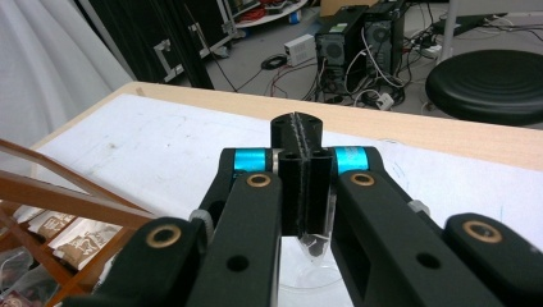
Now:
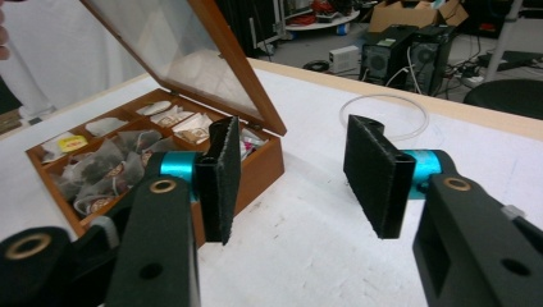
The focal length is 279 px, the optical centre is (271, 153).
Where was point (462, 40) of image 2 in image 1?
[414, 9]
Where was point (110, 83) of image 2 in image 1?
[54, 124]
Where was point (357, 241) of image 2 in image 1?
out of view
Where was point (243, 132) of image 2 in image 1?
hidden
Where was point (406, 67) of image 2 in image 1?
[363, 50]
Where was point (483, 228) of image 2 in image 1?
on the gripper
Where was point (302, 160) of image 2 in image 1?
hidden
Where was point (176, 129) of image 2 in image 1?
[55, 244]
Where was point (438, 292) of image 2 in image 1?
on the gripper
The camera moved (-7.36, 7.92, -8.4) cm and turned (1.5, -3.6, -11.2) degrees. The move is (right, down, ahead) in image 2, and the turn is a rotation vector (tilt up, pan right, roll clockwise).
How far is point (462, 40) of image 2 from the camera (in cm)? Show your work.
Same point in image 1: (414, 9)
Lens distortion: small
With the camera's turn undone = (414, 9) rotated by (-1.5, 3.6, 11.2) degrees = (461, 46)
Parallax in y = 46 - 40 = 6 px, too small to triangulate
Depth by eye ≈ 225.7 cm
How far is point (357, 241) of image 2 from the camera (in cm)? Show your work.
Same point in image 1: out of view, so can't triangulate
Depth by eye ≈ 24.9 cm
